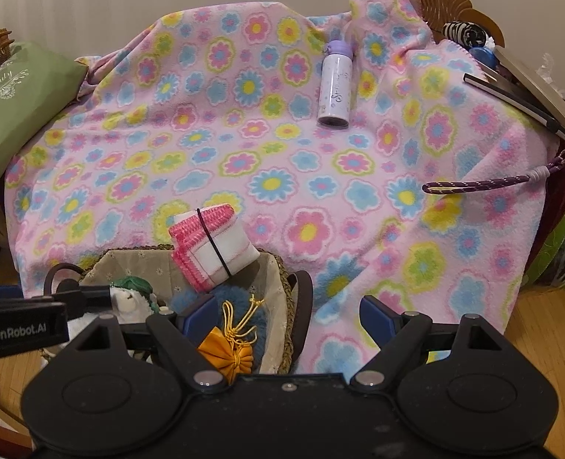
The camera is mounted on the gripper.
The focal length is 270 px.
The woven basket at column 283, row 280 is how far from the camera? 269 millimeters
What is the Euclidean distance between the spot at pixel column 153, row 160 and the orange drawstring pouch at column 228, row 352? 369 millimeters
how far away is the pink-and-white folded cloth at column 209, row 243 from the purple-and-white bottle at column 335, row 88 404 millimeters
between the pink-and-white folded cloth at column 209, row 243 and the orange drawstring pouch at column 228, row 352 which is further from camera the pink-and-white folded cloth
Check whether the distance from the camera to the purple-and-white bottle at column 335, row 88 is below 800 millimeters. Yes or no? yes
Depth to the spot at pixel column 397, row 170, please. 397 millimeters
